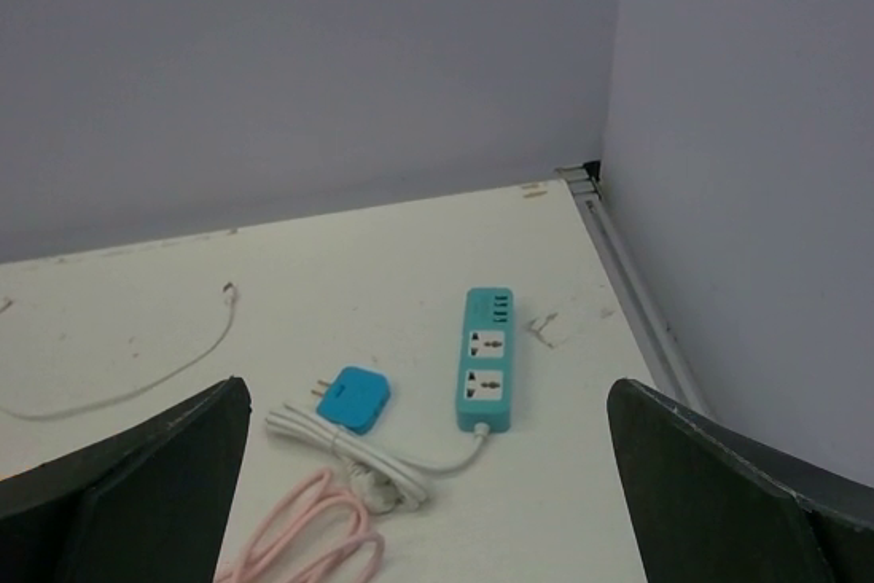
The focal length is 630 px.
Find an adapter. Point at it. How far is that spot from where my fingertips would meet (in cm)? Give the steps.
Where the fingertips would meet: at (427, 394), depth ≈ 14.9 cm
Adapter: at (481, 387), depth ≈ 57.2 cm
Ahead = object depth − fingertip depth = 57.2 − 14.9 = 42.3 cm
Right of the fingertips ≈ 4.5 cm
Down from the fingertips ≈ 4.5 cm
Total distance = √(ahead² + right² + down²) = √(42.3² + 4.5² + 4.5²) = 42.8 cm
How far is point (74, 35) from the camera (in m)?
0.674
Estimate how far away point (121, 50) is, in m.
0.690
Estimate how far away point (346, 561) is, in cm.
50.5
